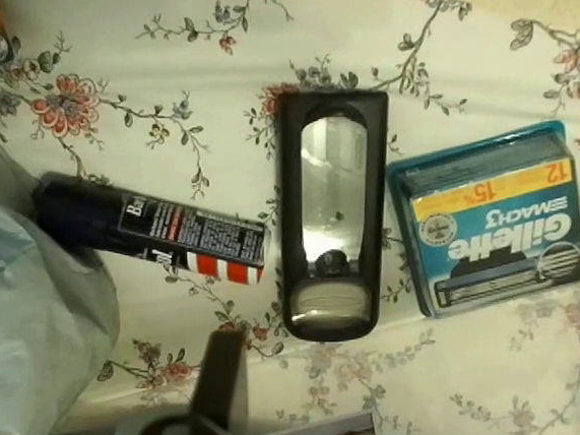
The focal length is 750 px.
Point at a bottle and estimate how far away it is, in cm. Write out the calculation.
Position in the image: (149, 225)
Edges: (34, 202), (263, 258)
Size in pixels = √((263 − 34)² + (258 − 202)²) = 236 px
Actual size ≈ 13.0 cm
Distance from the camera = focal length × actual size / size in pixels = 750 × 13.0 / 236 = 41.3 cm
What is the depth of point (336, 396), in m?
0.497
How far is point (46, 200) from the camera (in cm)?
41.0
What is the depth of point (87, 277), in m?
0.412
